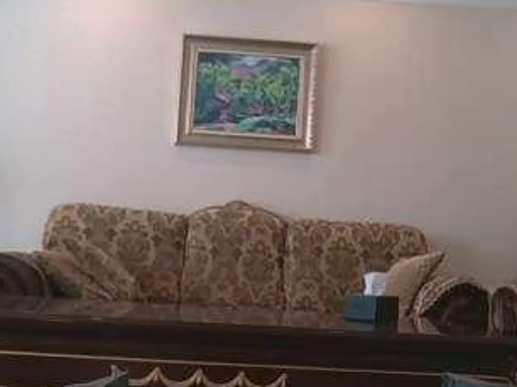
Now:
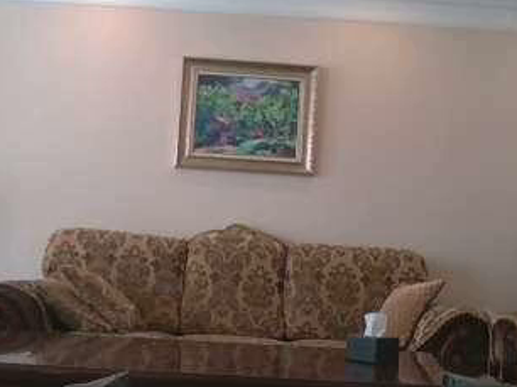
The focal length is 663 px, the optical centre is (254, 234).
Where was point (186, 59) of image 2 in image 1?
[186, 37]
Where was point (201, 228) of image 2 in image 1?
[202, 204]
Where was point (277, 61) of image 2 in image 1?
[277, 39]
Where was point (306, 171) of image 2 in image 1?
[306, 148]
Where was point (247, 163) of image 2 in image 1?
[247, 140]
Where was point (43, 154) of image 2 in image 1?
[43, 131]
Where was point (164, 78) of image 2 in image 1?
[164, 56]
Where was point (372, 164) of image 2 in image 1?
[372, 142]
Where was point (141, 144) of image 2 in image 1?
[141, 121]
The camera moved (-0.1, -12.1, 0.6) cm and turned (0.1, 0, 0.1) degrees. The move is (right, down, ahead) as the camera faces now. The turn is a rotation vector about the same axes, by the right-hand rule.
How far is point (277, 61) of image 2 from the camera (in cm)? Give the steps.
In image 1: (277, 39)
Lens distortion: small
Corrected for the turn = (277, 39) rotated by (-0.1, 0, -0.1) degrees = (277, 40)
Shift in y = 40 - 61 = -21 px
Pixels from centre = 40 - 234 = -194 px
Depth = (focal length · move down - pixels from centre · move ahead) / shift = (663 · (-12.1) - (-194) · 0.6) / (-21) = (-8022.3 - (-116.4)) / (-21) = -7905.9 / (-21) = 376.5 cm
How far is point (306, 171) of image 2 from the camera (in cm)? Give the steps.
In image 1: (306, 148)
Lens distortion: small
Corrected for the turn = (306, 148) rotated by (-0.1, 0, -0.1) degrees = (306, 149)
Shift in y = 149 - 171 = -22 px
Pixels from centre = 149 - 234 = -85 px
Depth = (focal length · move down - pixels from centre · move ahead) / shift = (663 · (-12.1) - (-85) · 0.6) / (-22) = (-8022.3 - (-51)) / (-22) = -7971.3 / (-22) = 362.3 cm
